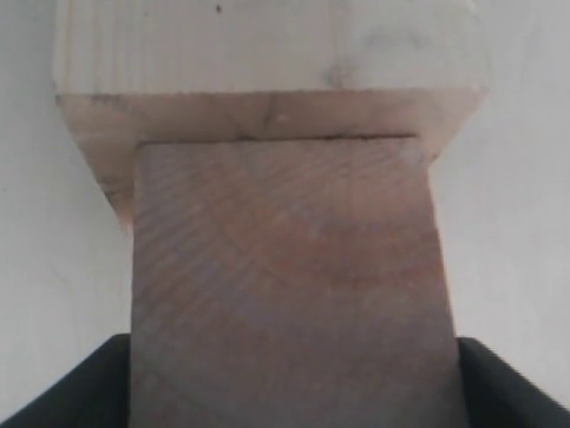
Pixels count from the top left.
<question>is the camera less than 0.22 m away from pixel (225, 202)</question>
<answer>yes</answer>
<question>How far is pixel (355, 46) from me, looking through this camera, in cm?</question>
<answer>9.6 cm</answer>
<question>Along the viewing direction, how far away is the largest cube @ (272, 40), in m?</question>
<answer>0.095 m</answer>
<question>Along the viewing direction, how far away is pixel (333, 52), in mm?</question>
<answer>95 mm</answer>
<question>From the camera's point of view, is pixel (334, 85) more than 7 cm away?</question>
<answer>yes</answer>
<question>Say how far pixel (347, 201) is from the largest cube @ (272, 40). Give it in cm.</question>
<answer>2.9 cm</answer>
